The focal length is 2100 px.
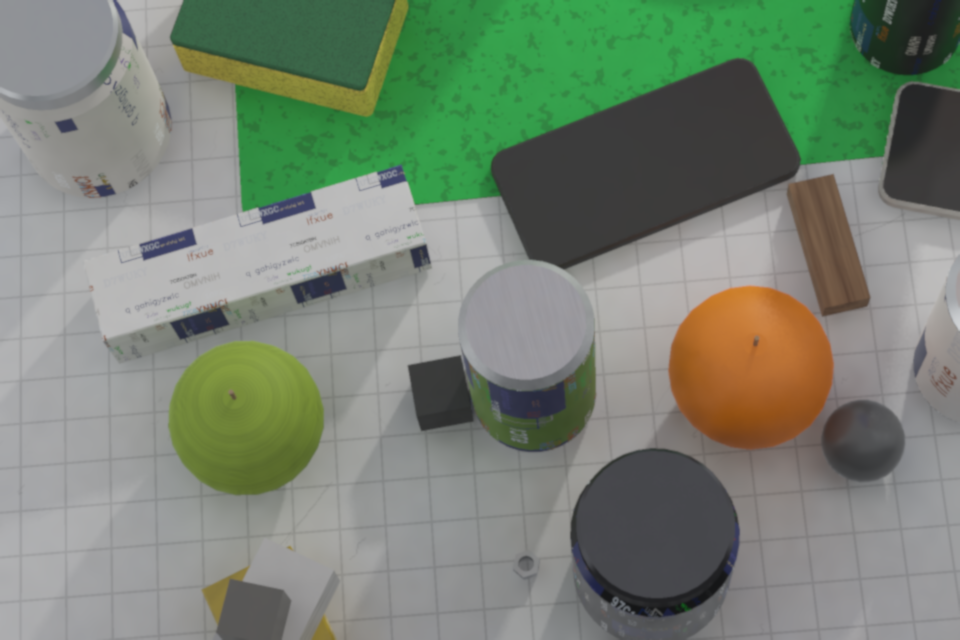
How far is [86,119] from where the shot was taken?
3.524ft

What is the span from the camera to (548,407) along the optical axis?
1.029 m

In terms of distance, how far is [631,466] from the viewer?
99.4 centimetres

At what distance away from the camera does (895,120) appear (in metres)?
1.147

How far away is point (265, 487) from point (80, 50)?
0.240 metres

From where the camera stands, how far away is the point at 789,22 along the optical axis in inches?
46.39

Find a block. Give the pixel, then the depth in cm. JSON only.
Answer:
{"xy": [440, 393], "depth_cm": 109.2}

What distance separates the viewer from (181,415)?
1.060m

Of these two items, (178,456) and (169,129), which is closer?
(178,456)

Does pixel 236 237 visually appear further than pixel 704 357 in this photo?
Yes

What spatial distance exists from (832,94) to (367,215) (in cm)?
26.9

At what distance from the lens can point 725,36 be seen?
1.178 meters

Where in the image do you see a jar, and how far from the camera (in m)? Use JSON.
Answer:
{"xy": [653, 545], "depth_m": 0.982}

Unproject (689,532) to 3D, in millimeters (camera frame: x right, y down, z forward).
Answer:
(98, 100, 983)

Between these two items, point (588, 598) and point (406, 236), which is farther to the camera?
point (406, 236)

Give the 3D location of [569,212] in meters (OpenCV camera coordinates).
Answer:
(0.049, -0.058, 1.140)

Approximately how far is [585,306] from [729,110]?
0.204 meters

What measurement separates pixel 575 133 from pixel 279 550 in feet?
0.946

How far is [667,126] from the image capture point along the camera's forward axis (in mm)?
1153
